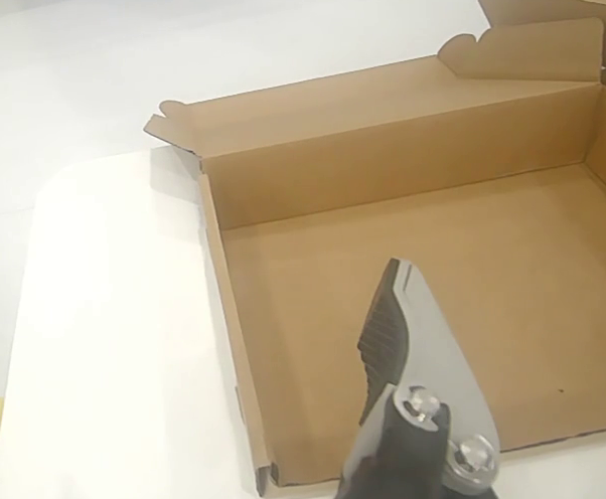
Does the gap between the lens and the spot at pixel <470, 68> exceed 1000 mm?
No

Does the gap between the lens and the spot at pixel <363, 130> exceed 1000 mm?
No

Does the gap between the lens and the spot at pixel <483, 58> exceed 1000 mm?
No

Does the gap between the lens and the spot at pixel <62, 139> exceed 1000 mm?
Yes

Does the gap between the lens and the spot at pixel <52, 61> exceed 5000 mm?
No

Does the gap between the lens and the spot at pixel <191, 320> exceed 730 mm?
No

